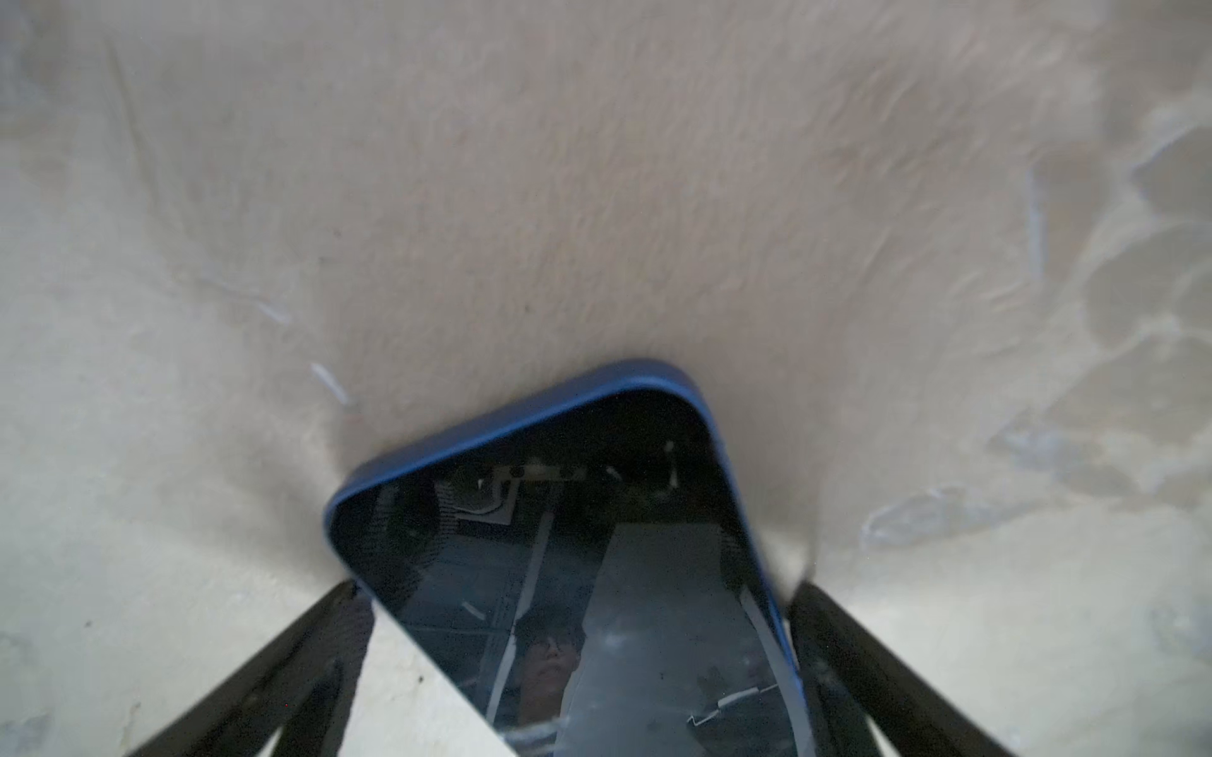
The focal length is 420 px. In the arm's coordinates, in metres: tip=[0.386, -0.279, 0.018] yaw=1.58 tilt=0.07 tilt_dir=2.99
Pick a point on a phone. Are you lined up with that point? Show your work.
Phone: pixel (590, 557)
Spot straight below the gripper: (586, 606)
Gap right in the image ~ 0.000 m
Gap up in the image ~ 0.020 m
Image right, in the arm's axes = (cos(yaw), sin(yaw)) = (cos(1.58), sin(1.58)) = (-0.009, 1.000)
Image up, in the arm's axes = (-sin(yaw), cos(yaw)) = (-1.000, -0.009)
Move = gap right * image right + gap up * image up = 0.000 * (-0.009, 1.000) + 0.020 * (-1.000, -0.009) = (-0.020, 0.000) m
Target = tip + move = (0.386, -0.279) + (-0.020, 0.000) = (0.366, -0.279) m
Distance to move = sqrt((-0.020)**2 + 0.000**2) = 0.02000 m
Lined up (within 0.02 m)? 0.02000 >= 0.02, so no
